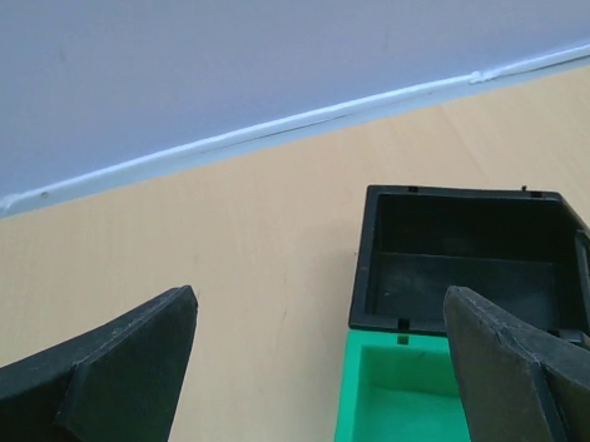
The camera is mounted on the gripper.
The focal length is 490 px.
The estimated distance from the surface at <321, 208> to the surface at <40, 406> is 0.398 m.
From where the picture was taken, the surface at <322, 202> is about 0.471 m away.
Between the surface at <321, 208> and the surface at <261, 100>, the object deeper in the scene is the surface at <261, 100>.
